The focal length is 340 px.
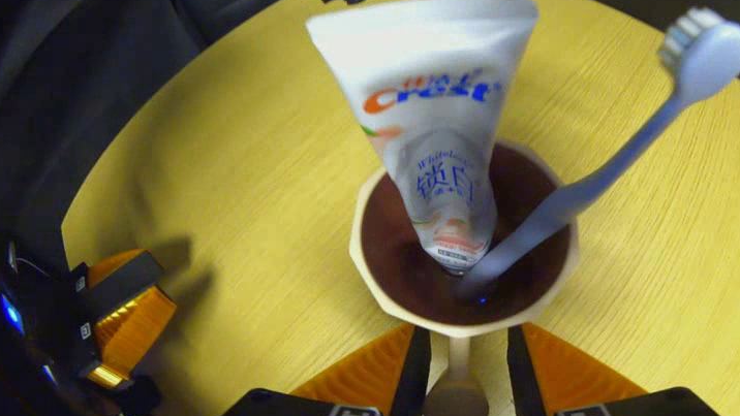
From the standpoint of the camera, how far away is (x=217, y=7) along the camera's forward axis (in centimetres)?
55.6

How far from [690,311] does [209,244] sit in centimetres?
39.6

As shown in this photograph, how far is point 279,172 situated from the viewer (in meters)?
0.282

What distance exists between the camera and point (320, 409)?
7.5 centimetres

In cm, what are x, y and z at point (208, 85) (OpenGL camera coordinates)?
(-23.8, 17.8, -39.4)

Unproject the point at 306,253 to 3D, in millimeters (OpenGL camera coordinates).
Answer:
(-49, -38, -246)

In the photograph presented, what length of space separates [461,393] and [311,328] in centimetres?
14.1

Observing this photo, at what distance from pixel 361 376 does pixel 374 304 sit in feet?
0.376

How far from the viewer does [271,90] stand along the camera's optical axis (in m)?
0.333

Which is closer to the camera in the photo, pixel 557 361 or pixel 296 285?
pixel 557 361

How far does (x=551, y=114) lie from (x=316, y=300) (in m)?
0.241

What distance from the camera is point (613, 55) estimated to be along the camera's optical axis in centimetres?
22.5

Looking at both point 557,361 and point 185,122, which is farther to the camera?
point 185,122

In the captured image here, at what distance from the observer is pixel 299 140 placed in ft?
0.949

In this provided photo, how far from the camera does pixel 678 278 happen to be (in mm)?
149

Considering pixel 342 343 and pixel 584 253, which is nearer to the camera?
pixel 584 253

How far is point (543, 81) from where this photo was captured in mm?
237

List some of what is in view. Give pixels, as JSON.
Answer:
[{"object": "white toothpaste tube", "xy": [430, 113]}, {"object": "pale blue toothbrush", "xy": [621, 154]}]
